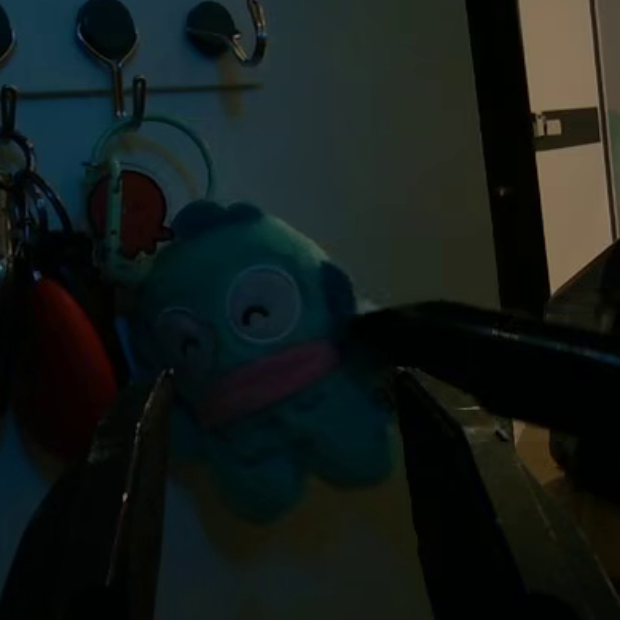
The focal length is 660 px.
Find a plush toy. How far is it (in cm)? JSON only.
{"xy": [246, 306], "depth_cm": 17.9}
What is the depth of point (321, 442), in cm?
18.6
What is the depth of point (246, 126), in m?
0.236
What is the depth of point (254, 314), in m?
0.180
